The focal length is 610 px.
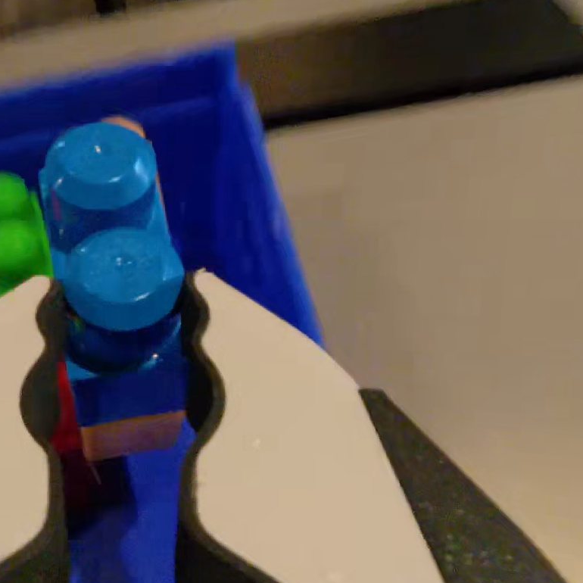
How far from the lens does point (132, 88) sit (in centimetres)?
27.9

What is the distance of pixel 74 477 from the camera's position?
0.742 ft

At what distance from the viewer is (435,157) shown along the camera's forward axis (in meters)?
0.391

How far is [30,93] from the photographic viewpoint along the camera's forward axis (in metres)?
0.266

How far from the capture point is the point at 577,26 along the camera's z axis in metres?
0.464

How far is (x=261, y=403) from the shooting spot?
9.4cm

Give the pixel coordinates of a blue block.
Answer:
(110,232)

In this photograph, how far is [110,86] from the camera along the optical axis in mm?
276
